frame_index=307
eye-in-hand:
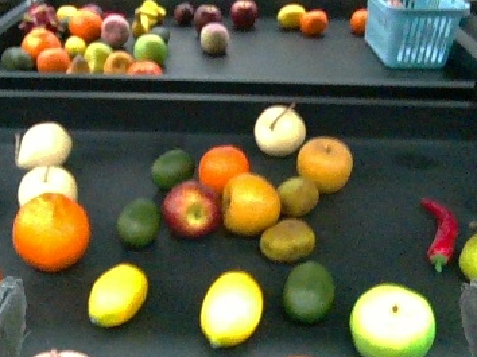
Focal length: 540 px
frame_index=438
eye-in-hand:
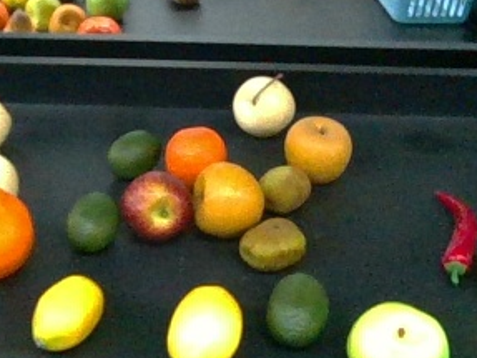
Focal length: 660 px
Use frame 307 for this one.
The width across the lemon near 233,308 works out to 7 cm.
